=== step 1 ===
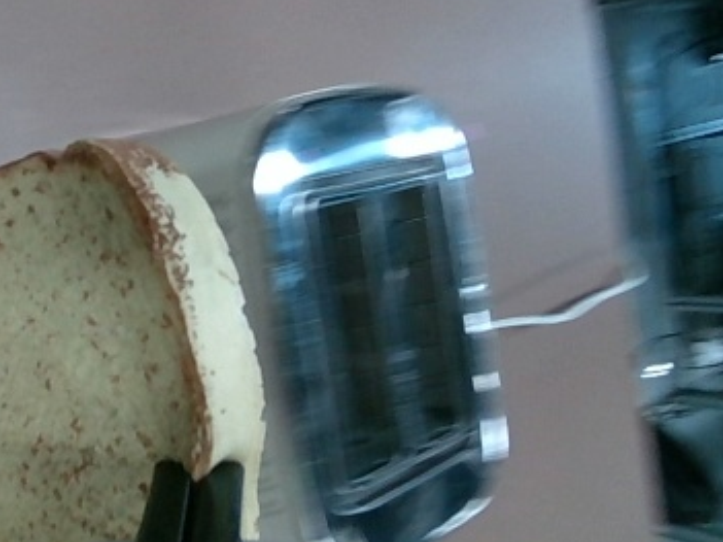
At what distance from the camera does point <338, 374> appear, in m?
0.401 m.
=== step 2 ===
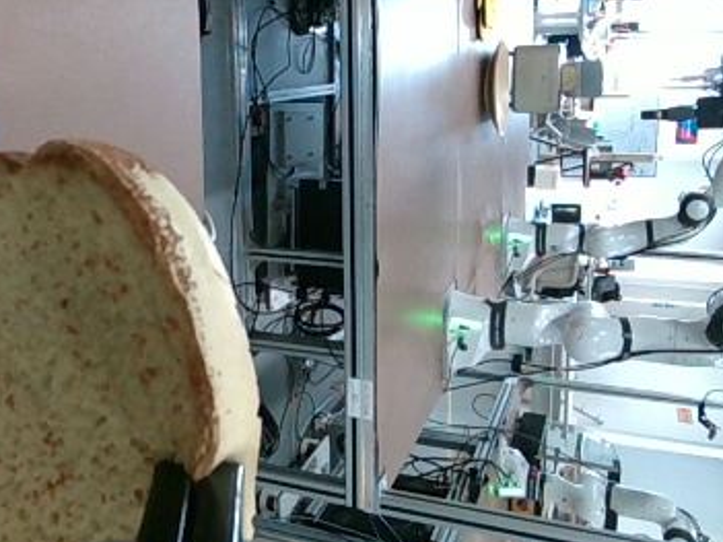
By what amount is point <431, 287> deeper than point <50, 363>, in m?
1.825 m.
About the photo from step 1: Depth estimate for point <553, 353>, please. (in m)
0.857 m.
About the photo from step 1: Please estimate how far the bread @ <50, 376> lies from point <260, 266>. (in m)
0.204 m.
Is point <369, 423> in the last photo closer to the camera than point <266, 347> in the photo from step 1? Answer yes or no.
No.
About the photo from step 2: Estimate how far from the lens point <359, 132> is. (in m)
1.440 m.
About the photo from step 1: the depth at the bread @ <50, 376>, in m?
0.175 m.
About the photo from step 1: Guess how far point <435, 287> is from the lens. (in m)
0.459 m.
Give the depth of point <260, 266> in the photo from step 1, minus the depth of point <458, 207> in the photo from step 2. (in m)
-1.865 m.
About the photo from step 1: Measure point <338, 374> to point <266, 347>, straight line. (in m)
0.041 m.
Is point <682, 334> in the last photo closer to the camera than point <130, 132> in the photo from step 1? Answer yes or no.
No.
